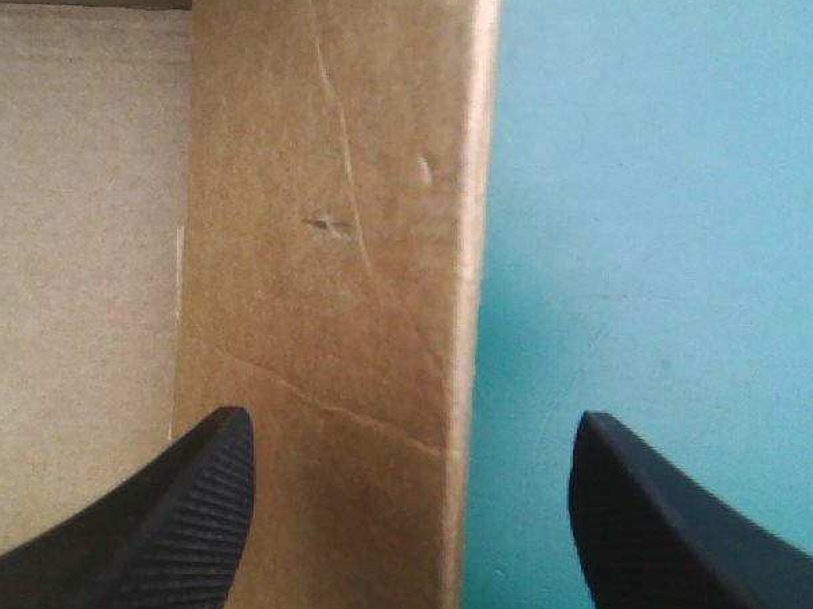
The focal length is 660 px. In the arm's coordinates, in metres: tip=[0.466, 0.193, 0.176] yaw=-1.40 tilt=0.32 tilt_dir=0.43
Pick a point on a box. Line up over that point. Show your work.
Box: at (297, 287)
Spot straight below the gripper: (412, 456)
Offset right in the picture ~ -0.023 m
Offset up in the picture ~ 0.030 m
Picture right, in the arm's axes = (cos(yaw), sin(yaw)) = (cos(-1.40), sin(-1.40)) = (0.170, -0.985)
Picture up, in the arm's axes = (-sin(yaw), cos(yaw)) = (0.985, 0.170)
Move = offset right * picture right + offset up * picture up = -0.023 * (0.170, -0.985) + 0.030 * (0.985, 0.170) = (0.026, 0.028) m
Goal = tip + move = (0.466, 0.193) + (0.026, 0.028) = (0.492, 0.221) m
Length of the move = sqrt(0.026**2 + 0.028**2) = 0.038 m
Already lined up (within 0.02 m)? 0.038 >= 0.02, so no
